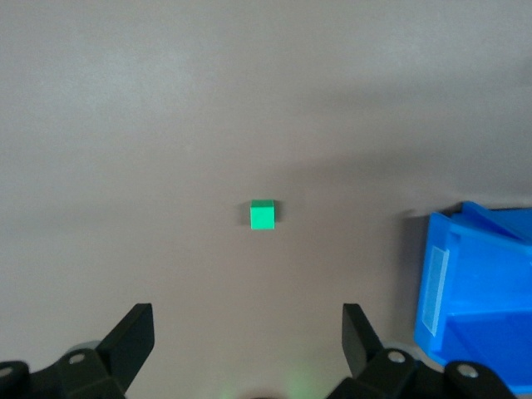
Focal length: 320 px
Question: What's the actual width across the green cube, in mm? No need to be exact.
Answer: 36 mm.

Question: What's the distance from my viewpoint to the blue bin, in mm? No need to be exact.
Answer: 564 mm.

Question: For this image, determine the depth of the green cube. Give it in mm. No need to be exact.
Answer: 478 mm.

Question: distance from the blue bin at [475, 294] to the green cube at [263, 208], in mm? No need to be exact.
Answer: 414 mm.

